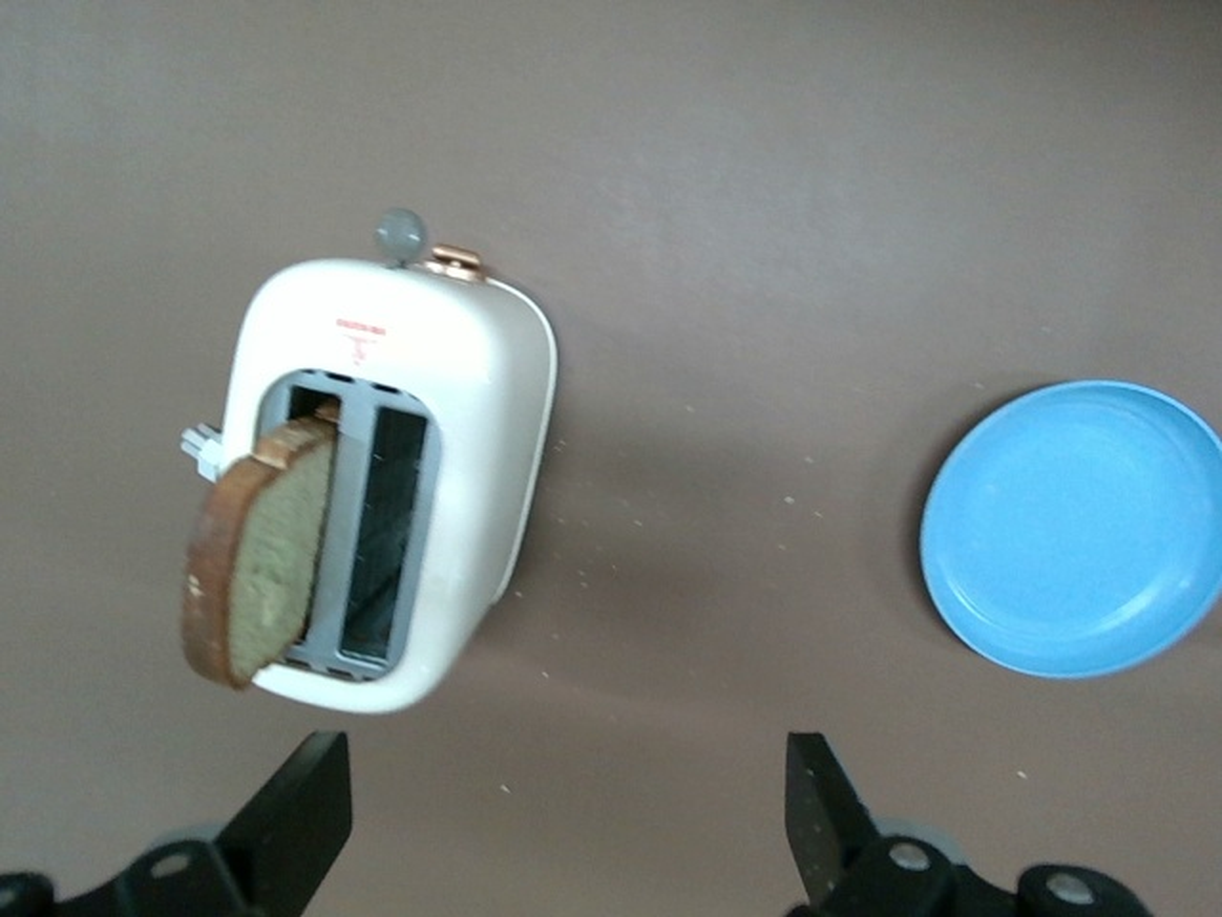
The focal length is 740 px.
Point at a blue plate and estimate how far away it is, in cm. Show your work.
Position in the image: (1072, 530)
Endpoints: (1071, 383), (1071, 677)
Span in pixels = 677 - 383 = 294 px
Actual span ~ 19.9 cm
Distance from the camera = focal length * actual span / span in pixels = 740 * 19.9 / 294 = 50.1 cm
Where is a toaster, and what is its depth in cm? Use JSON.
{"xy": [434, 354], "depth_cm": 33.0}
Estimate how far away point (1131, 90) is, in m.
0.44
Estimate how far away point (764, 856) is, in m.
0.56
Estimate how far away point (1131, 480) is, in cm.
47.7
